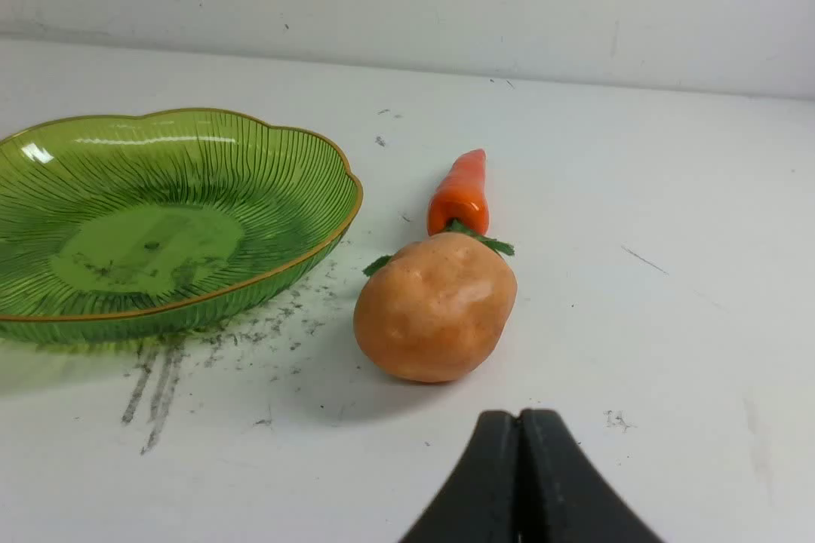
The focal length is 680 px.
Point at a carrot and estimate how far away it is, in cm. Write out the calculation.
Location: (456, 204)
Opposite edges: (434, 192), (483, 191)
Span in pixels = sqrt((483 - 434)^2 + (192 - 191)^2) = 49 px
True span: about 3.1 cm
Distance = focal length * true span / span in pixels = 680 * 3.1 / 49 = 43.0 cm
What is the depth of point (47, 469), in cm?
28.2
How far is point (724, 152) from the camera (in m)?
0.606
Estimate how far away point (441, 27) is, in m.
0.693
